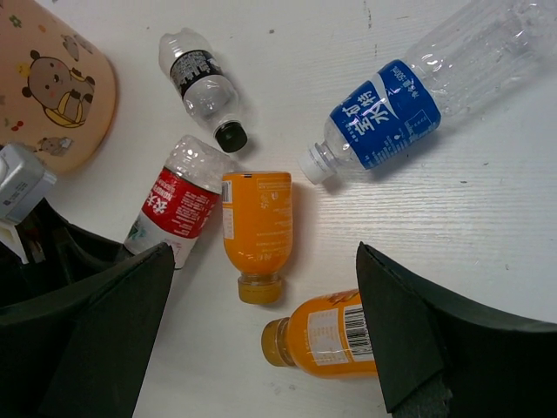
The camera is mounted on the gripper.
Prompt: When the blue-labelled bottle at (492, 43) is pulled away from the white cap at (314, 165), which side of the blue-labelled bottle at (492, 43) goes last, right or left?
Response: left

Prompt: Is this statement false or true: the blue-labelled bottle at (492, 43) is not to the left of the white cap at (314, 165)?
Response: true

